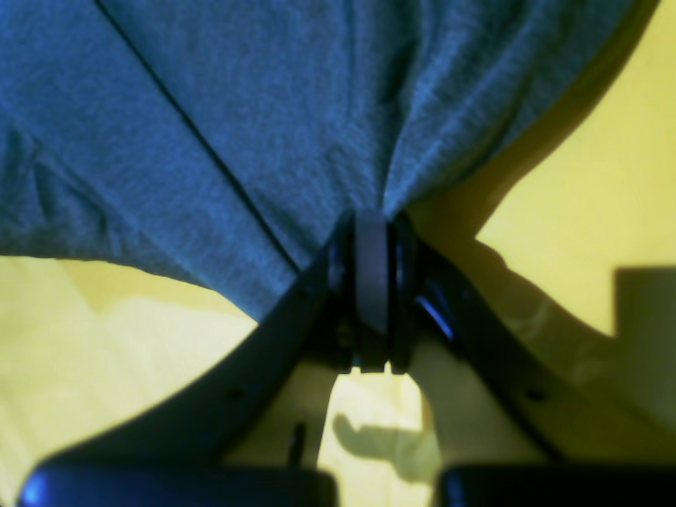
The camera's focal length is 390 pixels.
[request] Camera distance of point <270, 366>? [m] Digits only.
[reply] 0.064
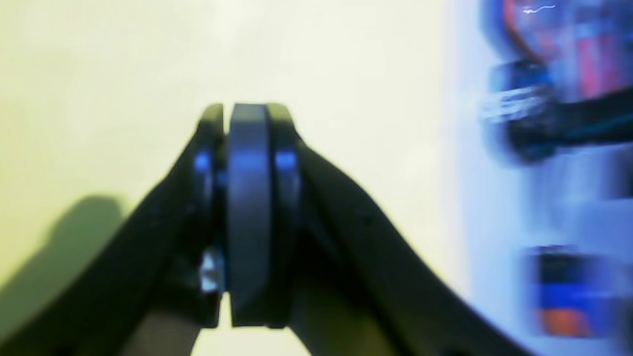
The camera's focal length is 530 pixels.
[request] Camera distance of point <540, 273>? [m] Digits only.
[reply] 0.552
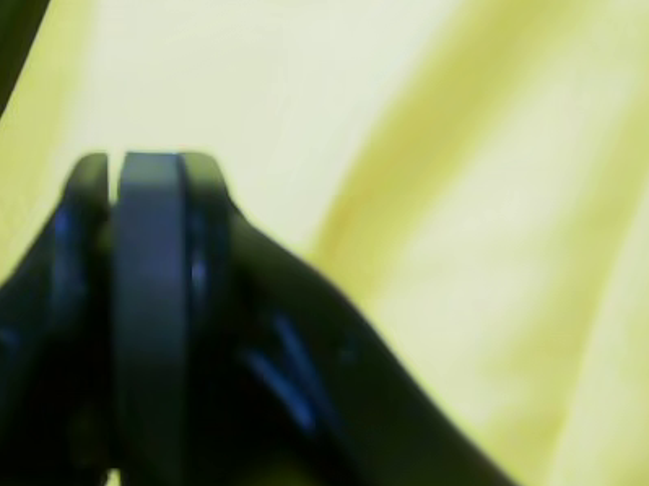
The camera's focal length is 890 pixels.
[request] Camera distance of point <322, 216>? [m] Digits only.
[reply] 0.256
